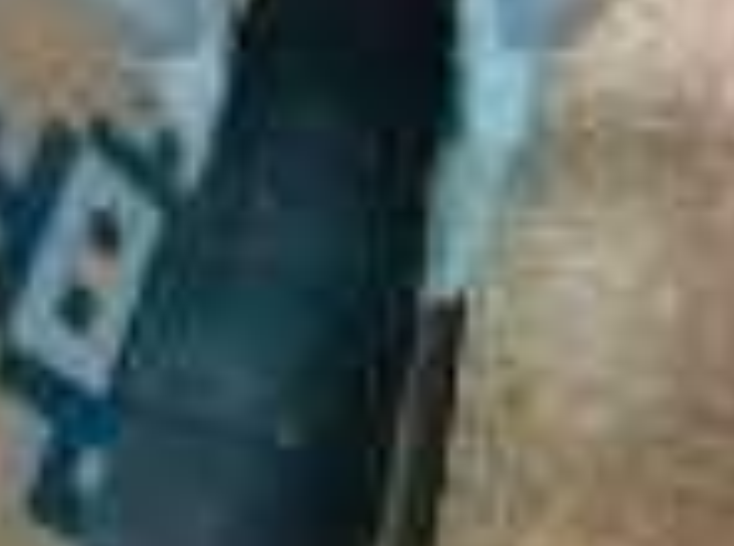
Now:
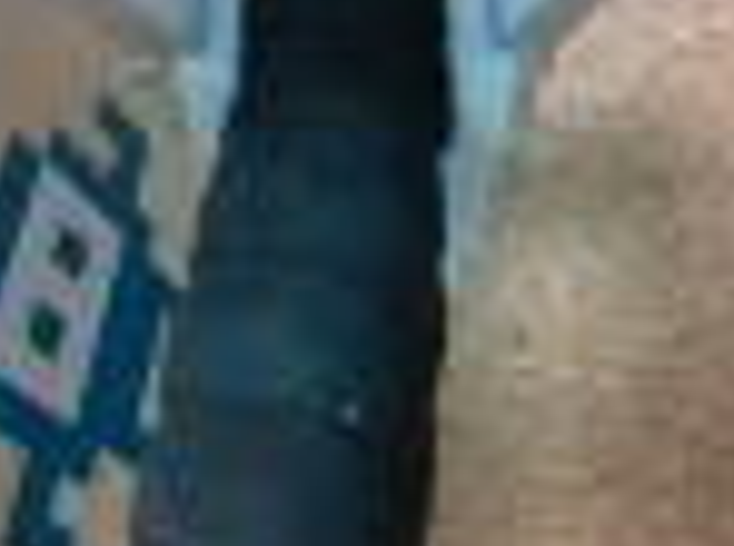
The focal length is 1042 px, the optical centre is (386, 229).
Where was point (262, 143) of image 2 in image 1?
moved
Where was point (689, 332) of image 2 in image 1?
out of view
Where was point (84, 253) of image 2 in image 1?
moved
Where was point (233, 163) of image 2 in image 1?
moved
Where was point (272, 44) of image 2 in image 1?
moved
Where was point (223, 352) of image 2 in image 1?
moved
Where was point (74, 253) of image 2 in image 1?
moved
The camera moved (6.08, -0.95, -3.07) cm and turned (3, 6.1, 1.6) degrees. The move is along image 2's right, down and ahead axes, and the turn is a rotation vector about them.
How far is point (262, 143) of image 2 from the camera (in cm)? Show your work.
Match in image 1: it moved, so can't triangulate
Depth ≈ 14.5 cm
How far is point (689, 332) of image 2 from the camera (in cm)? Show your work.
Match in image 1: out of view, so can't triangulate
Depth ≈ 26.3 cm
